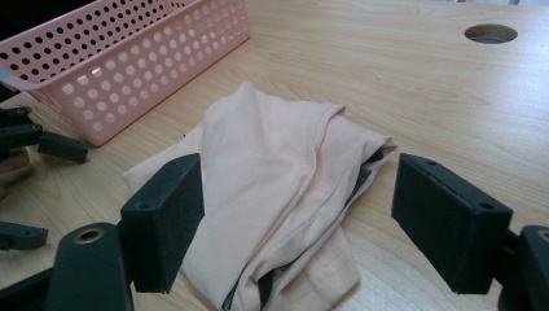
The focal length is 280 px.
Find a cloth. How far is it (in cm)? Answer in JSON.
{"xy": [282, 149], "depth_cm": 21.5}
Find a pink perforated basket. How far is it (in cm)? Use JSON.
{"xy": [101, 61], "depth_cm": 26.9}
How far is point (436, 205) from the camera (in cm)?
7.7
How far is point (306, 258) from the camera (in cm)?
16.2
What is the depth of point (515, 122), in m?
0.227
